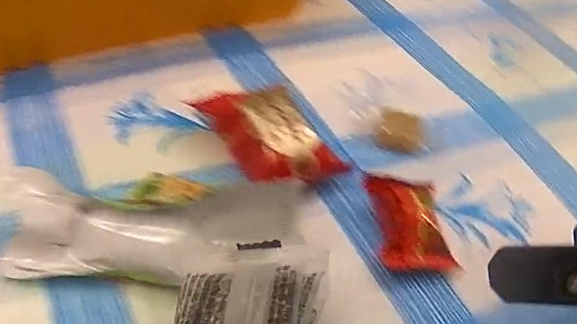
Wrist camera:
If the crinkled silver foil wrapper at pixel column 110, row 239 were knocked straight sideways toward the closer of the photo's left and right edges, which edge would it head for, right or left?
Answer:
left
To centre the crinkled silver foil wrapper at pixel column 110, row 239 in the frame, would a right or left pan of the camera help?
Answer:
left
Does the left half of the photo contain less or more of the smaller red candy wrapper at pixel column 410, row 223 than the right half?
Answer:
less
